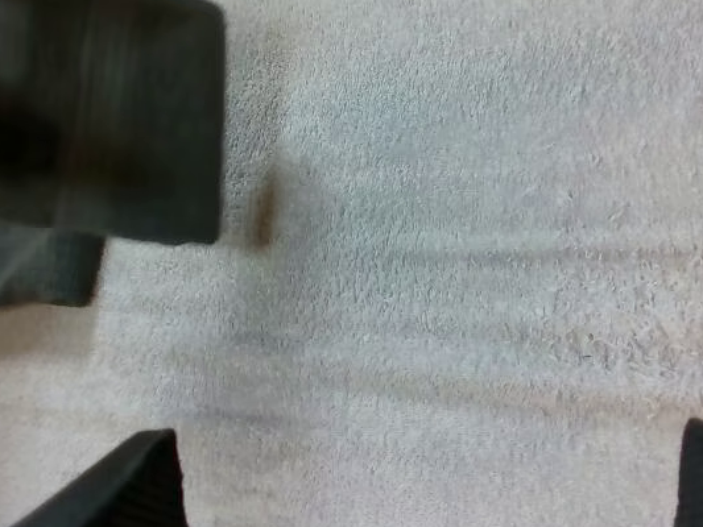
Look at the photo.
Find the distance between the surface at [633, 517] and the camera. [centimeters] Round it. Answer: 33 cm
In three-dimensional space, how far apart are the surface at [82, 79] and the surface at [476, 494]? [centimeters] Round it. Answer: 26 cm
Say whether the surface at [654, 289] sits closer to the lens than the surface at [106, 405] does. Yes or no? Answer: Yes
